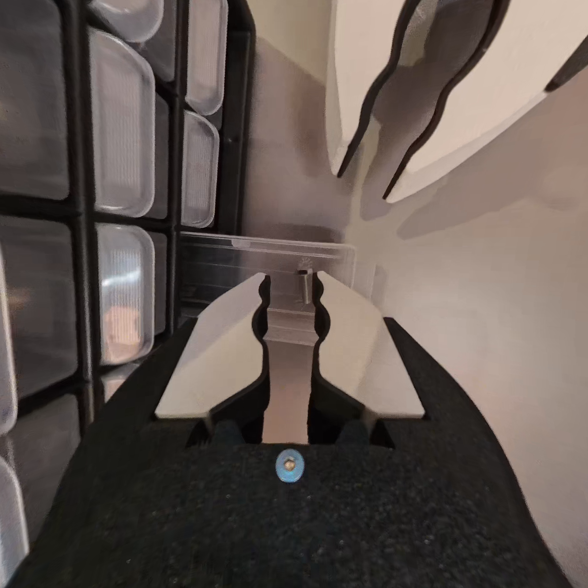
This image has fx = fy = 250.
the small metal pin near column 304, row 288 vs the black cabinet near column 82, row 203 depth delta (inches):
3.0
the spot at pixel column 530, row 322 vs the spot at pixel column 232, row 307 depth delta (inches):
2.4
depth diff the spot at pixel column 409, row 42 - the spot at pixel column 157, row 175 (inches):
1.4
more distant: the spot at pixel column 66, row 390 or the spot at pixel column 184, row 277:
spot at pixel column 184, row 277
